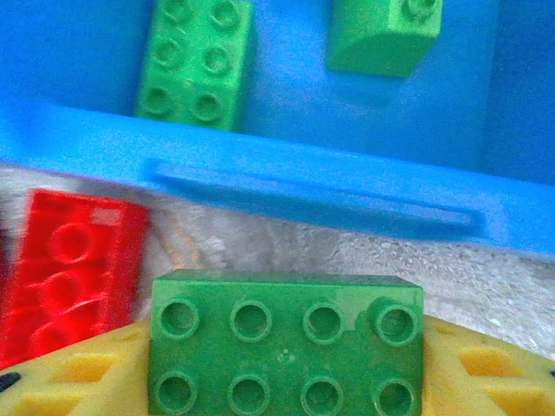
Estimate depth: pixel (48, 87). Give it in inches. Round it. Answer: 3 inches
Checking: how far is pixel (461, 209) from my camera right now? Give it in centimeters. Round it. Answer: 7 centimeters
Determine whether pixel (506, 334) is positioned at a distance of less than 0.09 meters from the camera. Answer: no
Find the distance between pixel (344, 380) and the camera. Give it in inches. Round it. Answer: 3 inches
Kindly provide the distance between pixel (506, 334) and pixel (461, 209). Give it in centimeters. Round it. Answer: 8 centimeters
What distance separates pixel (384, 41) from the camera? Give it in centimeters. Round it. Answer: 11 centimeters
